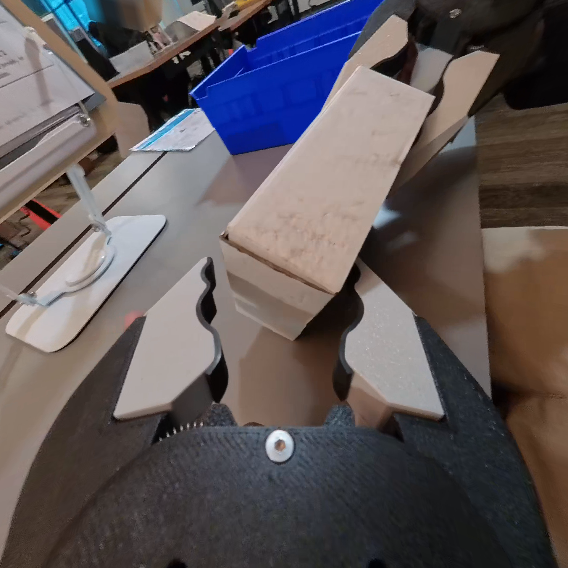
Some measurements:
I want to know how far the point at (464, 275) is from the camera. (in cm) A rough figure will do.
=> 17
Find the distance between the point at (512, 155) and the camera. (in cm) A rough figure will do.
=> 117
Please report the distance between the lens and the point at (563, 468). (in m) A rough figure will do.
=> 0.16
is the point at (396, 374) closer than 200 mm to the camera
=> yes
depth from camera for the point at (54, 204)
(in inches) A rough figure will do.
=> 124
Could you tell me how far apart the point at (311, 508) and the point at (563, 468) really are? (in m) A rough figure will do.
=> 0.23
